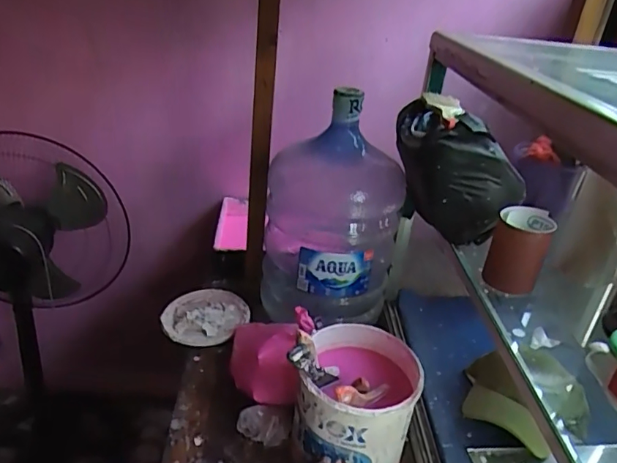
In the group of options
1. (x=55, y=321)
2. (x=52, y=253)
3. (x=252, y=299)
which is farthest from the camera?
(x=55, y=321)

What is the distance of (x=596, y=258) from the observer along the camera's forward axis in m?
0.707

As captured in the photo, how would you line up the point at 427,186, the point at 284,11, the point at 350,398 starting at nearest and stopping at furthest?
the point at 350,398
the point at 427,186
the point at 284,11

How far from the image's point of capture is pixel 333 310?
96.7 cm

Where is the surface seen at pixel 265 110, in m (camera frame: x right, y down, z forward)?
(-0.074, -0.207, 0.864)

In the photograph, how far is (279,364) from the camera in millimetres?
824

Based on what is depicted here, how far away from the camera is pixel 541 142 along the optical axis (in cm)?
88.2

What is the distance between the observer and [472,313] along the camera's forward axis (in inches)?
42.52

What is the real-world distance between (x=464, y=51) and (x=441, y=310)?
0.596 metres

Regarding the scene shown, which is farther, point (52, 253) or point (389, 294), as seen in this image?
point (52, 253)

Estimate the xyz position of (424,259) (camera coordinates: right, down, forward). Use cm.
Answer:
(29.4, 7.2, 127.8)

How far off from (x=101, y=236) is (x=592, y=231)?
48.98 inches

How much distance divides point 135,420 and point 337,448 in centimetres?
128.0

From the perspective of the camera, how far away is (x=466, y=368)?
37.61 inches

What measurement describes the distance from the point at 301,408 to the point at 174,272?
3.415ft

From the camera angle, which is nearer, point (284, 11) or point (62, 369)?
point (284, 11)

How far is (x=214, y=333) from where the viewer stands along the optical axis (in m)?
1.032

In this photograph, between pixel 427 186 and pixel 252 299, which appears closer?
pixel 427 186

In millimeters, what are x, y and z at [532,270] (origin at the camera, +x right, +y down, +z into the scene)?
(302, 53, 676)

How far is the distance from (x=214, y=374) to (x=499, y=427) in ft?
1.679

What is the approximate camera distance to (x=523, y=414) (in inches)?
30.63

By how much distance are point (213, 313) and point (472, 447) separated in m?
0.581

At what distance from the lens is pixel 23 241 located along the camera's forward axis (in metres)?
1.284
